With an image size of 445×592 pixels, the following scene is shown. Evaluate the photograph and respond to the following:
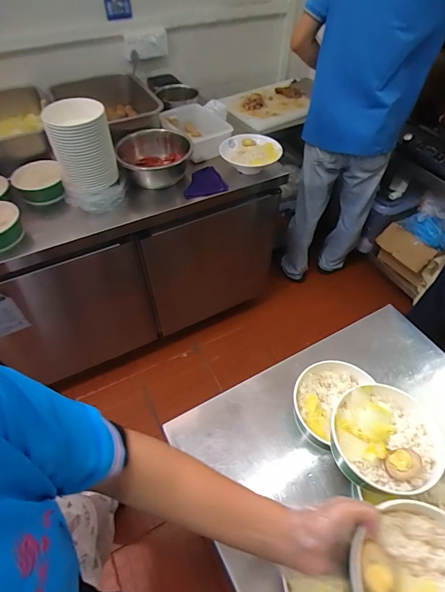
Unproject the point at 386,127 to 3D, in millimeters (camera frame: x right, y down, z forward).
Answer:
(556, -574, 1173)

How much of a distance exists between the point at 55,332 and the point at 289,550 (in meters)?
1.038

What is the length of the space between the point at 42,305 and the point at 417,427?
42.35 inches

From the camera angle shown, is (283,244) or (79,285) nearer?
(79,285)

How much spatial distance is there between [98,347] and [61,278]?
1.016 ft

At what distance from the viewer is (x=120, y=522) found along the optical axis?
119.0cm

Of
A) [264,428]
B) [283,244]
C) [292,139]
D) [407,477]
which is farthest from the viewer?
[283,244]

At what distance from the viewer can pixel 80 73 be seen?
3.773ft

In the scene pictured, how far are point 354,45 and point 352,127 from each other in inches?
9.34

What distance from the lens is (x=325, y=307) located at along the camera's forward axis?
5.662 ft

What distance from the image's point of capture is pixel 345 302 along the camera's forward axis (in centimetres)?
172.2

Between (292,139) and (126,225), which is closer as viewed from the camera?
(126,225)

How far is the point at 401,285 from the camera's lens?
67.28 inches

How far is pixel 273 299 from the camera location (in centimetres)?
184.2

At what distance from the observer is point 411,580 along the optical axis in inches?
14.67

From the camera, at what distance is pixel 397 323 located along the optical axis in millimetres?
783

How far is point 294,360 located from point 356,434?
21.4 centimetres

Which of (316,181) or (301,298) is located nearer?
(316,181)

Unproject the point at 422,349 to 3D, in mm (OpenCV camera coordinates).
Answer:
(434, 117, 749)

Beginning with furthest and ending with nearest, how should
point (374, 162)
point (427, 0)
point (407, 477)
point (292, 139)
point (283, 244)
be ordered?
point (283, 244)
point (292, 139)
point (374, 162)
point (427, 0)
point (407, 477)

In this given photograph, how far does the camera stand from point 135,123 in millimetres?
1089

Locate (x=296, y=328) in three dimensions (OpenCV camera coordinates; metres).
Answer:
(0.359, 0.160, 1.673)

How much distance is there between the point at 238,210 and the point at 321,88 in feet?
1.655
